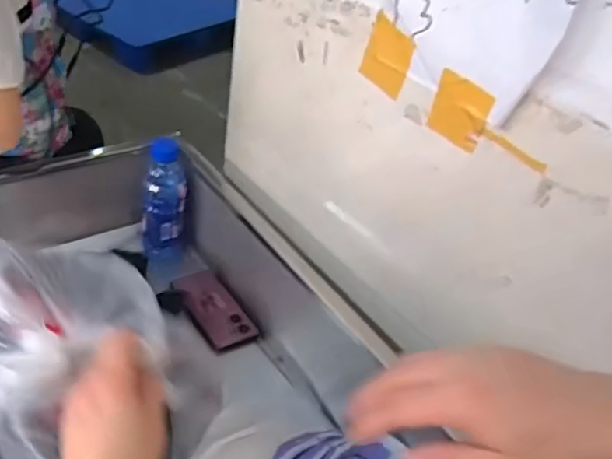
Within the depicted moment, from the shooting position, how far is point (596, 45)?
52.3 centimetres

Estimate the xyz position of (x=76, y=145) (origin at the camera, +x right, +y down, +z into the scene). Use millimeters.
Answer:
(-431, -156, 1098)

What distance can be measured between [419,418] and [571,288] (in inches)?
11.53

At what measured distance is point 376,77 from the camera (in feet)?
2.192

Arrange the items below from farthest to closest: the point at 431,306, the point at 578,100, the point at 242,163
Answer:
1. the point at 242,163
2. the point at 431,306
3. the point at 578,100

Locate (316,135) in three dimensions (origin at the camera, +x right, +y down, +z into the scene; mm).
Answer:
(9, -111, 763)

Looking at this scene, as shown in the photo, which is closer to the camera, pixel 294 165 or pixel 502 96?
pixel 502 96

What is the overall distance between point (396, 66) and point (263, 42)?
224 millimetres

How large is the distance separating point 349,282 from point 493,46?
34.5cm

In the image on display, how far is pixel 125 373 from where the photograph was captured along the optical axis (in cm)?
35.7

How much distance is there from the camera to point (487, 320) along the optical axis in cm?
63.7

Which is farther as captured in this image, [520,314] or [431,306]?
[431,306]

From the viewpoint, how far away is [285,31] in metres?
0.762

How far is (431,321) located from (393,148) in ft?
0.647

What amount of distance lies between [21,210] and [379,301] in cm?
53.7

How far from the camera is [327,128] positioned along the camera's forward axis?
74.4cm

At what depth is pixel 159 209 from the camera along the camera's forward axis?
0.955m

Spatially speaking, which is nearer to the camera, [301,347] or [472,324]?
[472,324]

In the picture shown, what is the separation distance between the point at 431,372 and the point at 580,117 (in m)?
0.286

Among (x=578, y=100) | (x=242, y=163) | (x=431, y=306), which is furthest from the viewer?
(x=242, y=163)

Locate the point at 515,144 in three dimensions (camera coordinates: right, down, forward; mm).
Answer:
(175, -69, 564)

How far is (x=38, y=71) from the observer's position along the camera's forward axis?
0.897 meters

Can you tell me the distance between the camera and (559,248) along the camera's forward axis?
55.6 centimetres
